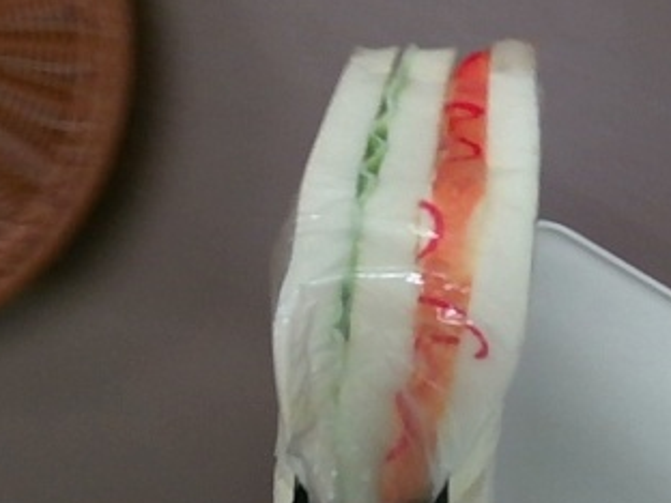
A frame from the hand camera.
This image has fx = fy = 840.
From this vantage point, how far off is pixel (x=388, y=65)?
Approximately 19.6 cm
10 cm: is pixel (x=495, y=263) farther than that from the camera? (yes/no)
Yes
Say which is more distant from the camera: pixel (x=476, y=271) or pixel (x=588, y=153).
Pixel (x=588, y=153)
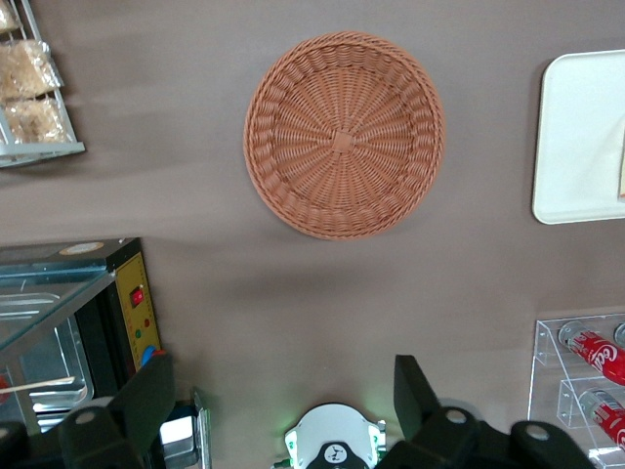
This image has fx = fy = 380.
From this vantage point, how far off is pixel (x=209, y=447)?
Approximately 73.9 cm
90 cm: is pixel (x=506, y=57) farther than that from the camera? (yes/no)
No
